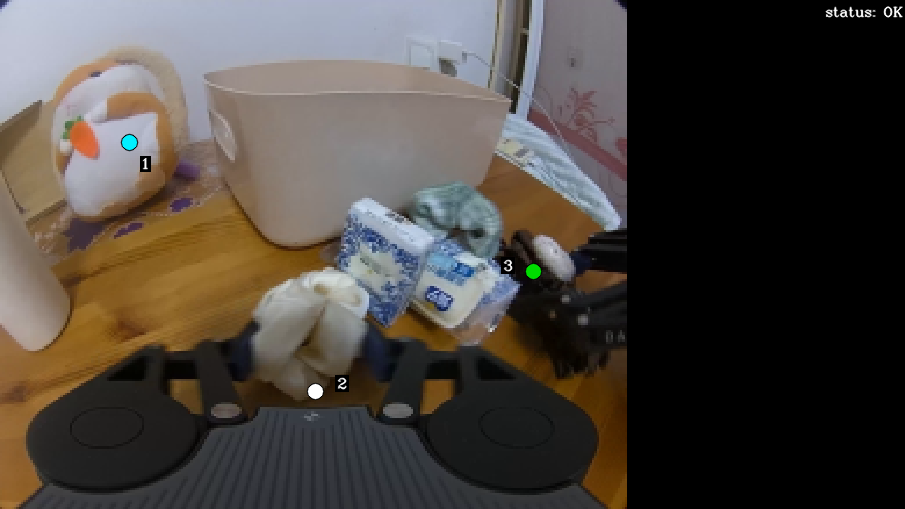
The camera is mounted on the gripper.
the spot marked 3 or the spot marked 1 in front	the spot marked 3
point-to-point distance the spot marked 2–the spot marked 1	24 cm
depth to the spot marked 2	12 cm
